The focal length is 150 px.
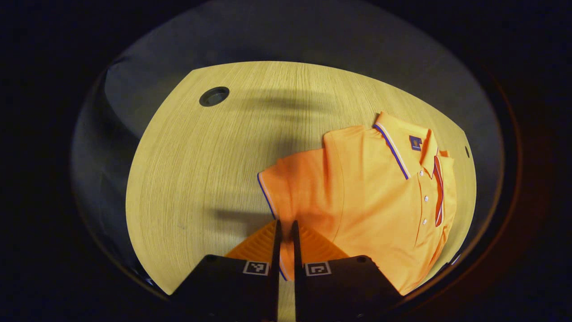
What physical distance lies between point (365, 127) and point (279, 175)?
0.156m

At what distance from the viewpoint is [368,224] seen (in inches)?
5.30

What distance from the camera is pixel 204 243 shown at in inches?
4.79

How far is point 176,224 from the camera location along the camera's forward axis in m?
0.128

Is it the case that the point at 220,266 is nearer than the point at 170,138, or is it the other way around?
the point at 220,266

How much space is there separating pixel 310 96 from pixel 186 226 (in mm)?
280

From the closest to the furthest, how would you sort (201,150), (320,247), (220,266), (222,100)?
1. (220,266)
2. (320,247)
3. (201,150)
4. (222,100)

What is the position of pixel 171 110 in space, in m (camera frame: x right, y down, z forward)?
(-0.227, -0.117, 0.202)

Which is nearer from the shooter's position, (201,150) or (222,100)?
(201,150)

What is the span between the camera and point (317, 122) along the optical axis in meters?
0.193

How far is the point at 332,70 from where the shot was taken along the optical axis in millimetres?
259

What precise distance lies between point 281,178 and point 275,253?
0.093 metres

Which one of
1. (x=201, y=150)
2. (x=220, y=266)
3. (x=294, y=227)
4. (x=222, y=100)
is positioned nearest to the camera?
(x=220, y=266)

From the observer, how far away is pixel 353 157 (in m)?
0.168

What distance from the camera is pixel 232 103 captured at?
0.671 ft

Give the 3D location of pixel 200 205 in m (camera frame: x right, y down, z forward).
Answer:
(-0.101, 0.059, 0.141)

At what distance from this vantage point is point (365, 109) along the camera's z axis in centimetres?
21.1

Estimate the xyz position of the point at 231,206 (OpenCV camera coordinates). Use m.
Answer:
(-0.061, 0.057, 0.144)

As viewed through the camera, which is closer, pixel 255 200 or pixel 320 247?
pixel 320 247

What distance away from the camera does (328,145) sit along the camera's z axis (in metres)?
0.175

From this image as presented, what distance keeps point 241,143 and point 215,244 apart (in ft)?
0.473

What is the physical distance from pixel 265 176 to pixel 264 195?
0.95 inches

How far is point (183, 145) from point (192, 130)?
0.031m
